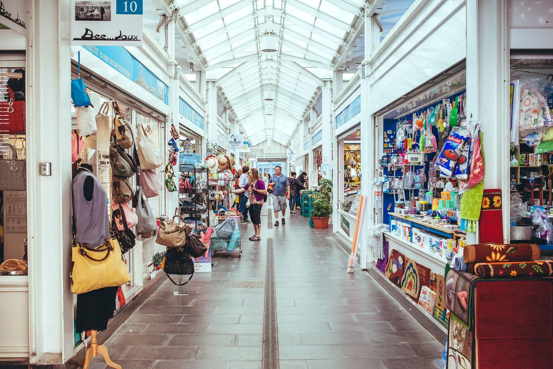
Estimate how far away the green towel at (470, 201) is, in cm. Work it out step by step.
Opposite edges: (478, 183), (473, 220)
Actual size ≈ 27.9 cm
Apparent size = sqrt((478 - 473)^2 + (220 - 183)^2) = 37 px
Focal length ≈ 380 px
Depth = focal length * actual size / apparent size = 380 * 27.9 / 37 = 286.5 cm
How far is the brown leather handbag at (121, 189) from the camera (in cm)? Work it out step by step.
Opposite edges: (119, 177), (119, 203)
Actual size ≈ 23.8 cm
Apparent size = 203 - 177 = 26 px
Depth = focal length * actual size / apparent size = 380 * 23.8 / 26 = 347.8 cm
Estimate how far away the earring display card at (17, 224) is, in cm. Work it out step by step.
Opposite edges: (4, 224), (27, 224)
Actual size ≈ 19.2 cm
Apparent size = 27 - 4 = 23 px
Depth = focal length * actual size / apparent size = 380 * 19.2 / 23 = 317.2 cm
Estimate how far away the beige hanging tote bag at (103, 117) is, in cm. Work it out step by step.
Opposite edges: (104, 101), (104, 131)
Actual size ≈ 27.9 cm
Apparent size = 131 - 101 = 30 px
Depth = focal length * actual size / apparent size = 380 * 27.9 / 30 = 353.4 cm
